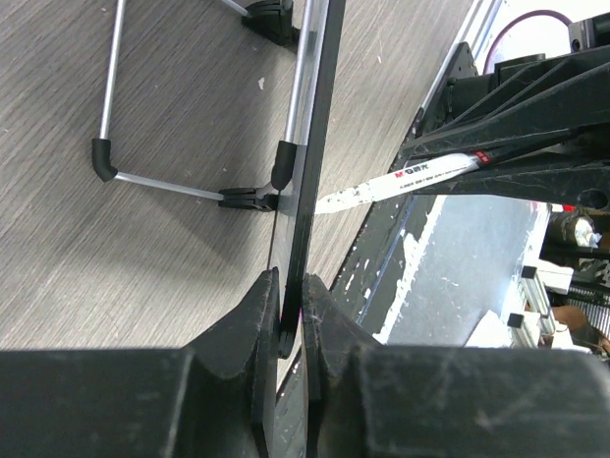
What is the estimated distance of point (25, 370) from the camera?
0.033m

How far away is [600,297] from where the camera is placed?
3.269 metres

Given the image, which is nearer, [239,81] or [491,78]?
[239,81]

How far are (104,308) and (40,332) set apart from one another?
1.51 inches

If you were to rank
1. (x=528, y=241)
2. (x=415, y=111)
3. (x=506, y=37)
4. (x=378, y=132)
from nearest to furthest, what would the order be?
1. (x=378, y=132)
2. (x=415, y=111)
3. (x=506, y=37)
4. (x=528, y=241)

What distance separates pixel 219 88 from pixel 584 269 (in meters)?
3.793

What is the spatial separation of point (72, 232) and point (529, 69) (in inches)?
10.40

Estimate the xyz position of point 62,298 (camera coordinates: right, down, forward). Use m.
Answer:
(-0.146, 0.042, 0.250)

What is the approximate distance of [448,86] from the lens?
58.3 centimetres

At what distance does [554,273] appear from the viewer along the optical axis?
10.906 ft

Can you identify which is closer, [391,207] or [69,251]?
[69,251]

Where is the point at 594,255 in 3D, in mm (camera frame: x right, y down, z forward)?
(2115, 189, 3123)

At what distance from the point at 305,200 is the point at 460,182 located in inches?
3.39

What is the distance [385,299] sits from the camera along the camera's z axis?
20.06 inches

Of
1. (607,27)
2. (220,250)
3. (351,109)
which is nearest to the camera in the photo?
(607,27)

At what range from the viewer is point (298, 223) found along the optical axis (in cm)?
13.9

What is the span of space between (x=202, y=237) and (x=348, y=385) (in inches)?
11.79

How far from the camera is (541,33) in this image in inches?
30.66

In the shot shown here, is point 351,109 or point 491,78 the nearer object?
point 351,109

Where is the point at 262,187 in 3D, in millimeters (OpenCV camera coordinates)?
(-35, -35, 355)

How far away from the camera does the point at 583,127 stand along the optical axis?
0.568 feet

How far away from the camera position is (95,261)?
10.37 inches

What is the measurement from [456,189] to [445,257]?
45.6 cm
